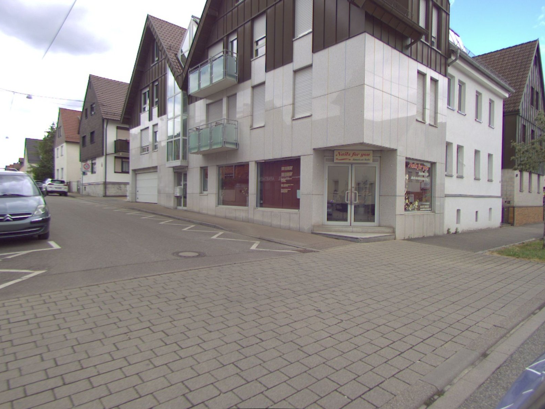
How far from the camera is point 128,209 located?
61.1ft

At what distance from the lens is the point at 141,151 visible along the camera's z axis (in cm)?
2403

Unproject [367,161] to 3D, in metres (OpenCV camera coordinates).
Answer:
(3.33, -1.48, 12.02)

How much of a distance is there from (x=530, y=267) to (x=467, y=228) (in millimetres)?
8281

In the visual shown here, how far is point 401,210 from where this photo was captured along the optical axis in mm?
11643

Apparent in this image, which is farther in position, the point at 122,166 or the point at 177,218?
the point at 122,166

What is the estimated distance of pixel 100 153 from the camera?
102 feet

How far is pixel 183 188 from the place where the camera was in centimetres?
1930

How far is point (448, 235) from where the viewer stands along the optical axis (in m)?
12.9

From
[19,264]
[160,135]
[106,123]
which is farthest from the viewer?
[106,123]

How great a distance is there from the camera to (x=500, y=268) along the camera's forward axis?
7537 millimetres

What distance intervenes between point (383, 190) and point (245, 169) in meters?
6.22

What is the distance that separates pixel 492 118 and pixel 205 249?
58.0 ft

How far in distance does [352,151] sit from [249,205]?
486 centimetres

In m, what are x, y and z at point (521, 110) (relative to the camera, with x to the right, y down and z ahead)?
(14.99, -5.48, 20.69)

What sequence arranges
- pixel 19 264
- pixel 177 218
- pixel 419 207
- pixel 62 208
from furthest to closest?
pixel 62 208 → pixel 177 218 → pixel 419 207 → pixel 19 264

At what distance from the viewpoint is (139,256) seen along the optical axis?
22.7 ft

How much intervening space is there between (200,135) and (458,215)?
12.3 metres

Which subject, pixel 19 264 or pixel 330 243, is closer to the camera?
pixel 19 264

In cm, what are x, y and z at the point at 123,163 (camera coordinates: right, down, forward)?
(-1471, -389, 3286)

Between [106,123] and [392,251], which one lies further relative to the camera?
[106,123]

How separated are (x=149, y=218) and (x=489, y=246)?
12.6 m

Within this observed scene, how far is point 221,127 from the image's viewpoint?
14.6 metres
